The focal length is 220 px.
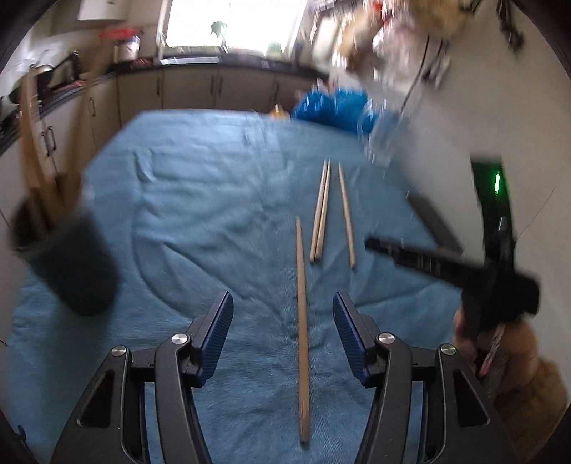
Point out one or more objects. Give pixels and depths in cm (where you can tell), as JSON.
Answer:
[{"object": "dark utensil holder", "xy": [76, 264]}, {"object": "blue cloth", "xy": [186, 199], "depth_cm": 25.1}, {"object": "single chopstick", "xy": [302, 321], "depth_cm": 18.7}]

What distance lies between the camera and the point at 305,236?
10.19 inches

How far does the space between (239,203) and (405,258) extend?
0.200 metres

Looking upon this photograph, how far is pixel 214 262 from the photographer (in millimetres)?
205

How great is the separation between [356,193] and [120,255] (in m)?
0.353

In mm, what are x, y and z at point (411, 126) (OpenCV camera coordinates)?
(431, -379, 577)

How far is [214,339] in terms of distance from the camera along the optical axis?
0.081m

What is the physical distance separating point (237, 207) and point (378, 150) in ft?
1.369

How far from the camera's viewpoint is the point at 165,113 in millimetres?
426

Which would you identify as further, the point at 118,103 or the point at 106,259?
the point at 118,103

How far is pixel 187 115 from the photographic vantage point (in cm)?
43.5

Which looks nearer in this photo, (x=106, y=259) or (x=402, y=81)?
(x=106, y=259)

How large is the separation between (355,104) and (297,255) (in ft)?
2.150

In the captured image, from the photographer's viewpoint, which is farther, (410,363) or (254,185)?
(254,185)

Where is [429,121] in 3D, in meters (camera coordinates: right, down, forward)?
(0.452, -0.364, 0.500)

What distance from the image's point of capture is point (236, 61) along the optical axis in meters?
1.029

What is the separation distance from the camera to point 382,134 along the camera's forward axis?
1.514ft

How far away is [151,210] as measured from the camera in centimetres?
22.6
